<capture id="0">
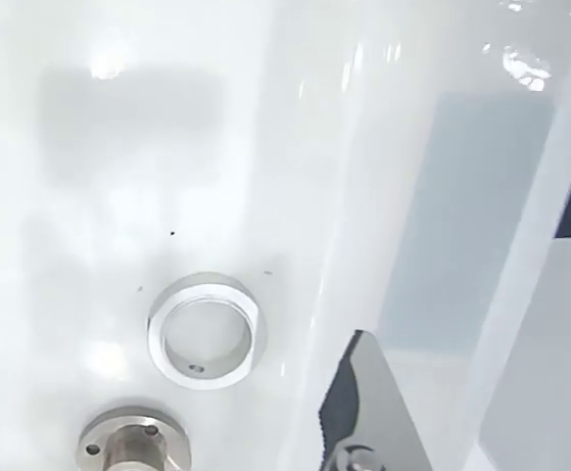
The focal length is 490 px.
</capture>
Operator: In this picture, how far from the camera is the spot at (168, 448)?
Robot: 0.211 m
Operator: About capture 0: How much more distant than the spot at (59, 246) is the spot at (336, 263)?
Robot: 0.032 m
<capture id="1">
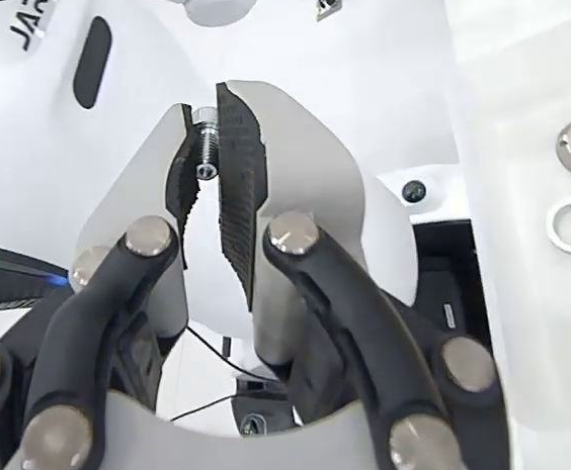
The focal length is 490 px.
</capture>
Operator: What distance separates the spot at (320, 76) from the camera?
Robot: 1.621 m
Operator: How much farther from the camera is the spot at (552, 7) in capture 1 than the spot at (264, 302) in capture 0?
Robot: 0.279 m
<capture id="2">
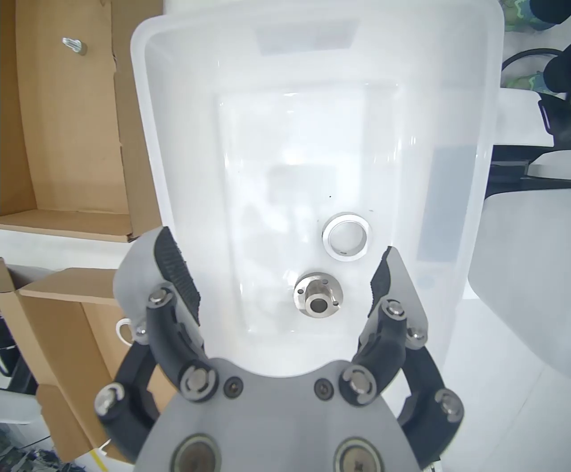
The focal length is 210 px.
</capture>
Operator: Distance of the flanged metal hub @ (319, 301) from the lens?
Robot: 0.227 m
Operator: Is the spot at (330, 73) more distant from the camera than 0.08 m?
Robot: yep
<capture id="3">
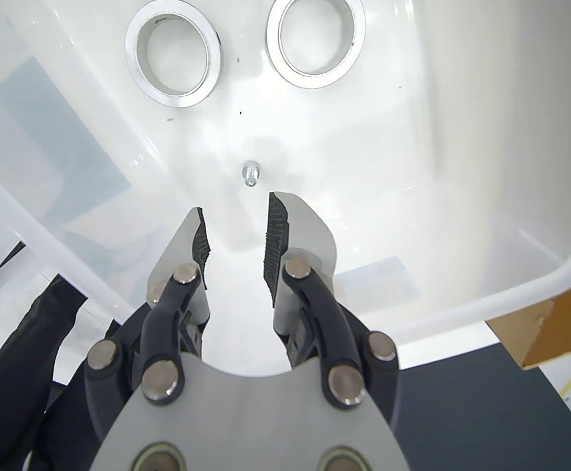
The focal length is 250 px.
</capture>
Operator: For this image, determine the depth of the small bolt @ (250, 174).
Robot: 0.161 m
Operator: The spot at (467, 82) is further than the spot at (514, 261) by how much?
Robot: 0.023 m
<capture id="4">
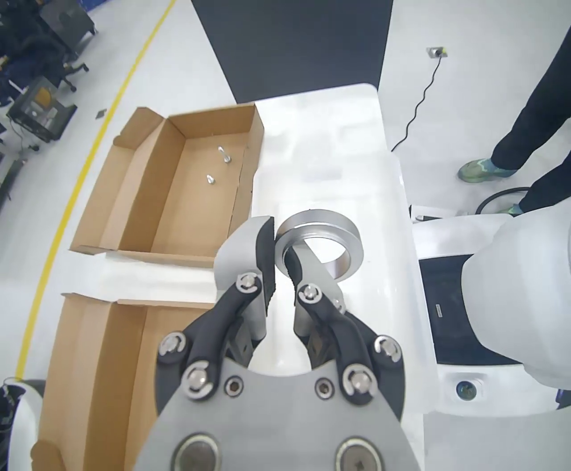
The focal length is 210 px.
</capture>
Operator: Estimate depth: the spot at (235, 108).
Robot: 0.422 m
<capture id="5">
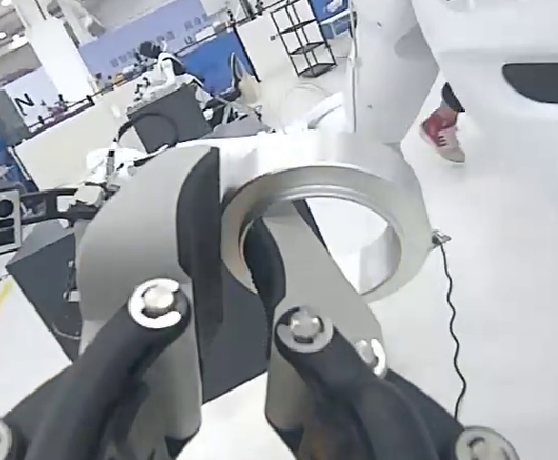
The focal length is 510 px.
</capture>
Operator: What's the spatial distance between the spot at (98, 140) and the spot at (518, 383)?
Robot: 1.303 m
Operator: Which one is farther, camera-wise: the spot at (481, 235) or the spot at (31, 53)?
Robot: the spot at (31, 53)
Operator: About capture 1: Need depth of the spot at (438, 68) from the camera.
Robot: 1.319 m
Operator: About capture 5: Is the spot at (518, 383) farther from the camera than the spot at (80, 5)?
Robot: nope
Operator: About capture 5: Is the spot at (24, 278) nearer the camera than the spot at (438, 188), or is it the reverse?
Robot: the spot at (24, 278)
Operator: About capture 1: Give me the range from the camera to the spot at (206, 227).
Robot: 0.381 m
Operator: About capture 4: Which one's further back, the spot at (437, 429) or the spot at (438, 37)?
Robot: the spot at (438, 37)
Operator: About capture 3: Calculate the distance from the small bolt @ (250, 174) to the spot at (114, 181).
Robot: 0.095 m
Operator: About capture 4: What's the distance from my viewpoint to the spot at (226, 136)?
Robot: 0.489 m
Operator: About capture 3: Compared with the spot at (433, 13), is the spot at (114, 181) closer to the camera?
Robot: nope
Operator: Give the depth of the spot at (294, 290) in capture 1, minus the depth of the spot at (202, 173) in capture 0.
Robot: -0.108 m
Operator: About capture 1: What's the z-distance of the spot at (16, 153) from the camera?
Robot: 0.243 m
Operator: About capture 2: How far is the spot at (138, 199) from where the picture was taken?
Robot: 0.184 m
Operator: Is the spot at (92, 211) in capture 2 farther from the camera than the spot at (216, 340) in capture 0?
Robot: yep
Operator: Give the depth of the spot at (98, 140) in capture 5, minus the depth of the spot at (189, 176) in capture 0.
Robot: 1.018 m
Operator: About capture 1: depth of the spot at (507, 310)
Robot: 0.465 m
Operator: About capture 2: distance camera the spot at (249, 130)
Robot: 0.209 m
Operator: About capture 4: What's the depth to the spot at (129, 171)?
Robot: 0.560 m
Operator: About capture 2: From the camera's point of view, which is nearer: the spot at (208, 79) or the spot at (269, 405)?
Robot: the spot at (269, 405)
